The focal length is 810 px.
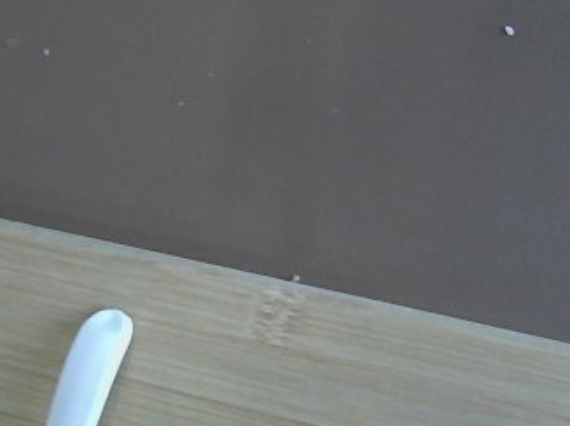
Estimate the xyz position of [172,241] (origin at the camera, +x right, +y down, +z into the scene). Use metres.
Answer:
(-0.040, 0.010, 0.292)

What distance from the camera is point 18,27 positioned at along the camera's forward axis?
0.30 m

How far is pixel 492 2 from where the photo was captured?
10.41 inches

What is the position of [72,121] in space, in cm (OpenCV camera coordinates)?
(-7.8, -3.4, 30.0)

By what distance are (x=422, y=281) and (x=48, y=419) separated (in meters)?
0.13

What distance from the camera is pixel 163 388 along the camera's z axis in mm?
276

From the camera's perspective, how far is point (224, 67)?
0.940 ft

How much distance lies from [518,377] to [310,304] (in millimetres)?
69

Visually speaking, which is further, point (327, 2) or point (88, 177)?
point (88, 177)

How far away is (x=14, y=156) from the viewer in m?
0.31

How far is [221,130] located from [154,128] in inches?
0.98

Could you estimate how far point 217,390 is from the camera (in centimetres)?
27.1

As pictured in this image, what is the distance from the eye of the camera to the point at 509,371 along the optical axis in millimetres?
250

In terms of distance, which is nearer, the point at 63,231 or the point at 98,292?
the point at 98,292

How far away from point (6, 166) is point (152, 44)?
0.237 ft

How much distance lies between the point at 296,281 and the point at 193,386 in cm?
4.9

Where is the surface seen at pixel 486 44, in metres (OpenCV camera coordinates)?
(0.068, -0.057, 0.265)

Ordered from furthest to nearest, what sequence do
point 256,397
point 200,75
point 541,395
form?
point 200,75
point 256,397
point 541,395

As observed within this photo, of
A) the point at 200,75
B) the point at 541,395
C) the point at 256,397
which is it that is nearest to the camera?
the point at 541,395

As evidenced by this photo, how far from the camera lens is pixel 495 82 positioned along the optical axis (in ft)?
0.87

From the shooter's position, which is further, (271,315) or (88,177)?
(88,177)

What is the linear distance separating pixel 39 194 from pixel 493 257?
165 millimetres

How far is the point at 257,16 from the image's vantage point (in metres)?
0.28
